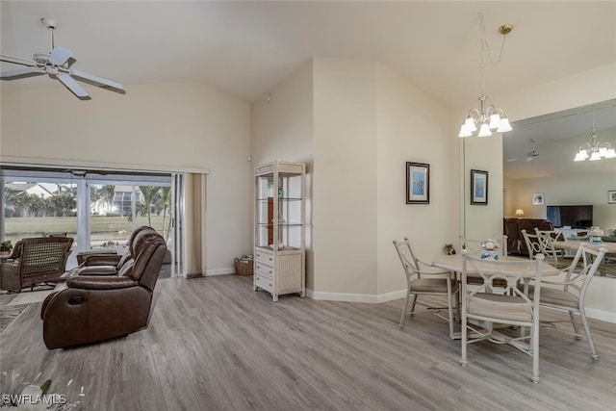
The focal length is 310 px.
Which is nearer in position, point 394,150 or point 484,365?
point 484,365

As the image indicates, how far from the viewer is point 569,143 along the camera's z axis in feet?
13.3

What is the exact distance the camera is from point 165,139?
227 inches

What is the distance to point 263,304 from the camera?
4227mm

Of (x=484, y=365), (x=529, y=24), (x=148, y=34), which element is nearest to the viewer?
(x=484, y=365)

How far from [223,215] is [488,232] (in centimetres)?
476

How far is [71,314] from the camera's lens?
9.39 ft

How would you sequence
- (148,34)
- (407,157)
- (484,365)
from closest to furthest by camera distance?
1. (484,365)
2. (148,34)
3. (407,157)

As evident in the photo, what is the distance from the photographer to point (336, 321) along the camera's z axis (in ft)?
11.8

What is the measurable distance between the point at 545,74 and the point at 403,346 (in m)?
3.76

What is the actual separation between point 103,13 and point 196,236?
3.78 metres

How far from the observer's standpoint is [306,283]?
4613mm

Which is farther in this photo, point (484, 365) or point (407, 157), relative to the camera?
point (407, 157)

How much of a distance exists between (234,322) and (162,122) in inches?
160

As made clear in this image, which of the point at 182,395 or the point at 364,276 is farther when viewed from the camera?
the point at 364,276

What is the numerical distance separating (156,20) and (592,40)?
15.6 feet

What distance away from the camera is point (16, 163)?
4742 mm

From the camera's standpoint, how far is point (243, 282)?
5547 millimetres

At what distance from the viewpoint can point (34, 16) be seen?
3160 mm

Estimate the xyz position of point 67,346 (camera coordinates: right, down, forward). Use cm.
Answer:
(-224, 132, 289)

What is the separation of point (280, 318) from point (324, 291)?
0.91 meters

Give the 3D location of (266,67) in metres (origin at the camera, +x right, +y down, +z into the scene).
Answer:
(-0.66, -2.18, 4.93)

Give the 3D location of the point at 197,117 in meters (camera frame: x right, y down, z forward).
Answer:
(-2.14, -1.70, 6.05)
